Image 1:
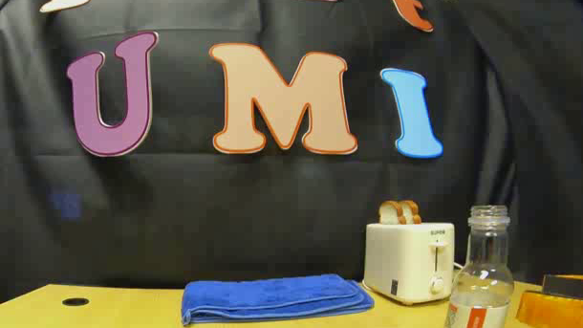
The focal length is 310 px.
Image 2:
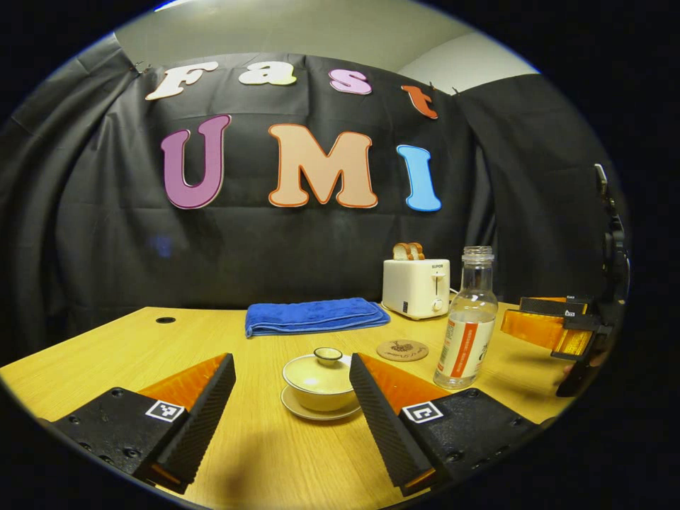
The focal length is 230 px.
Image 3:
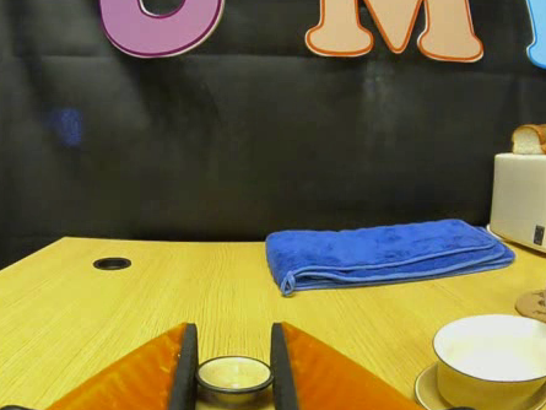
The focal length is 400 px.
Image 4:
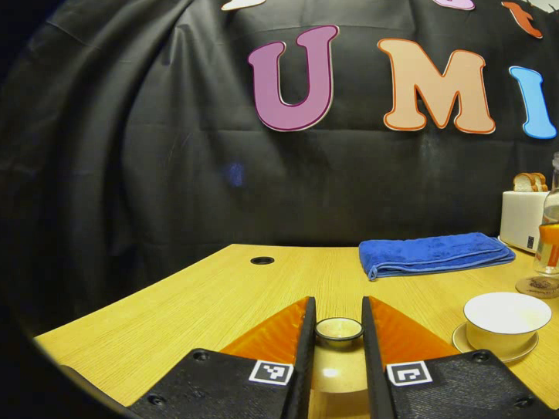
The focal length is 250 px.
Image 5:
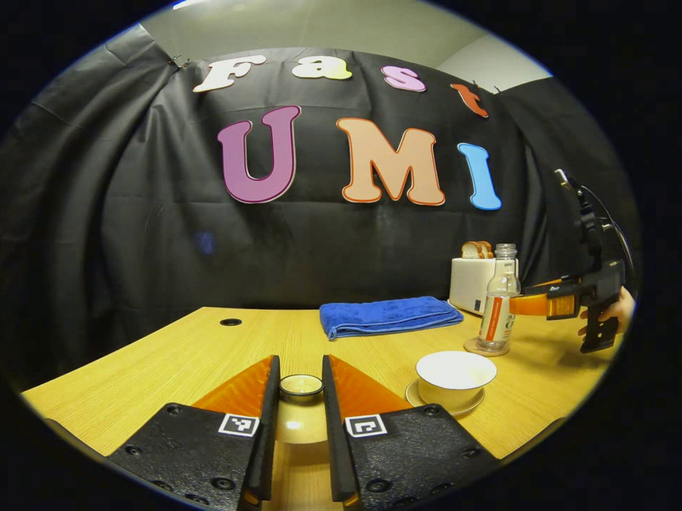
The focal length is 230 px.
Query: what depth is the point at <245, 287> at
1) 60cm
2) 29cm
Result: 1)
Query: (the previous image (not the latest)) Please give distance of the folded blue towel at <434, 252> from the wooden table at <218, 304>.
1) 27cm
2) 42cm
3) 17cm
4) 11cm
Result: 2)
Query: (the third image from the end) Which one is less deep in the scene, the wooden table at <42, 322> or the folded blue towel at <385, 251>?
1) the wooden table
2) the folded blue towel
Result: 1)
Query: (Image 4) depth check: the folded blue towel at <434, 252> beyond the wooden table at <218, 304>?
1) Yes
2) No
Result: 1)
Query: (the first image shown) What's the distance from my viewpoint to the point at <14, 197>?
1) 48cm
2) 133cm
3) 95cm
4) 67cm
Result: 1)
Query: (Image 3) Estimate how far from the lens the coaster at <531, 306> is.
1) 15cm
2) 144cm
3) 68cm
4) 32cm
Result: 4)
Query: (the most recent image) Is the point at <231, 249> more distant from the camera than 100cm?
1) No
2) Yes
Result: 1)
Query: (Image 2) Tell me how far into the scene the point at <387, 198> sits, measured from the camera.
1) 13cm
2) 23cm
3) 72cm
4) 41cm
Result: 3)
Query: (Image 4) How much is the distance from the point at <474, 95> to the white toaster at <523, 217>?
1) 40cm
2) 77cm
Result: 1)
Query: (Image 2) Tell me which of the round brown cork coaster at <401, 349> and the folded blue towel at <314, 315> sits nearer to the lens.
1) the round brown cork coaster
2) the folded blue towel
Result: 1)
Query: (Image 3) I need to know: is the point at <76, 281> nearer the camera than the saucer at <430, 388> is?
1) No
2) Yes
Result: 1)
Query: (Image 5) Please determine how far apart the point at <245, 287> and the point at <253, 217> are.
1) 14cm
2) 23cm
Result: 2)
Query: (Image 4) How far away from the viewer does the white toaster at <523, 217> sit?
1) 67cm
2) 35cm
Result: 2)
